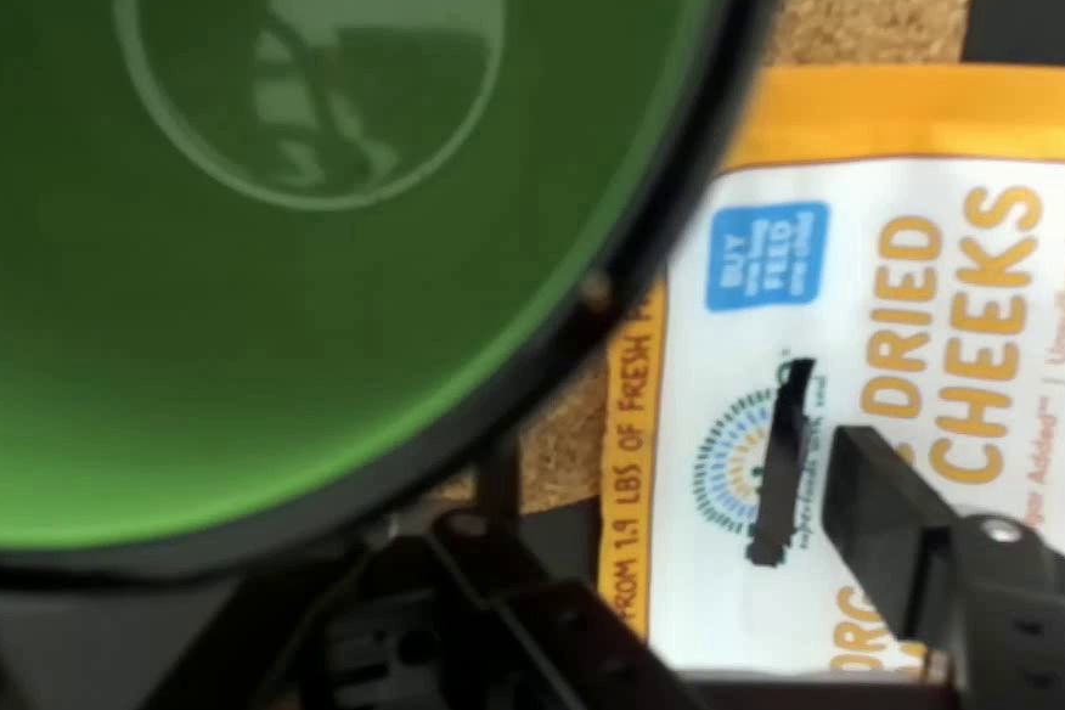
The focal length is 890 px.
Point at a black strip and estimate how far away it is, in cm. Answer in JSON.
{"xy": [781, 477], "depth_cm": 17.1}
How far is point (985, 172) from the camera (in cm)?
15.8
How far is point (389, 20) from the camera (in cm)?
15.1
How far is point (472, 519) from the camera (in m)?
0.124
